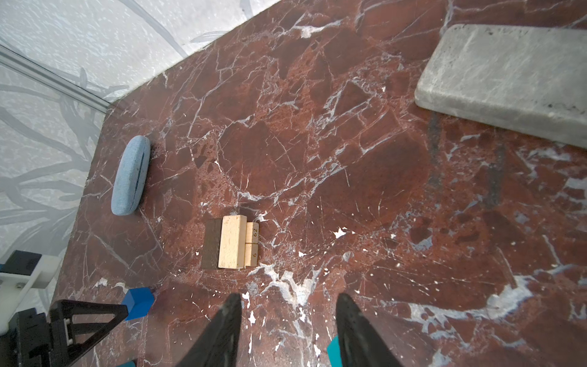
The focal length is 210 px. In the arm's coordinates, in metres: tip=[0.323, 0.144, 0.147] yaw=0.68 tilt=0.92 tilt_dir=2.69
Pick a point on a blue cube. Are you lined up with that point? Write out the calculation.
Blue cube: pixel (139, 298)
Where the gripper would land if it went straight down: (350, 281)
Gap right in the image ≈ -0.317 m
Gap up in the image ≈ -0.032 m
Image right, in the arm's axes = (cos(yaw), sin(yaw)) = (cos(0.68), sin(0.68)) = (0.778, 0.629)
Image up, in the arm's axes = (-sin(yaw), cos(yaw)) = (-0.629, 0.778)
Move = gap right * image right + gap up * image up = -0.317 * (0.778, 0.629) + (-0.032) * (-0.629, 0.778) = (-0.226, -0.224) m
New position = tip + move = (0.323, 0.144) + (-0.226, -0.224) = (0.097, -0.080) m
Distance to move = sqrt((-0.226)^2 + (-0.224)^2) = 0.318 m
Lined up (within 0.02 m)? 0.318 >= 0.02, so no
